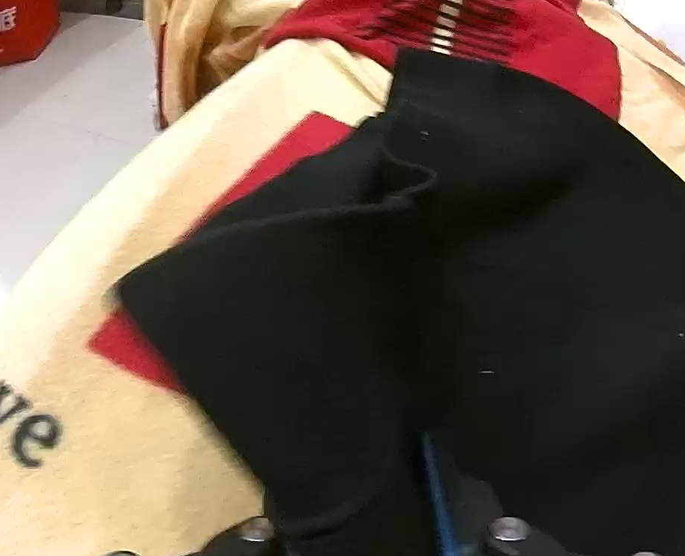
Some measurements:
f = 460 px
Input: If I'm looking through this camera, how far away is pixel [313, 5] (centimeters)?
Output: 28.1cm
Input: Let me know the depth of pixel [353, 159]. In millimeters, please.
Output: 159mm
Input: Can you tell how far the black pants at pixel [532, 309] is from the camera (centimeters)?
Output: 15.5cm
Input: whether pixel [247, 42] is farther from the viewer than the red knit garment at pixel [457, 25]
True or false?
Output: true
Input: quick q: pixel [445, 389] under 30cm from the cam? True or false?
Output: true
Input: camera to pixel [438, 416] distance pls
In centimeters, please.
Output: 12.5cm
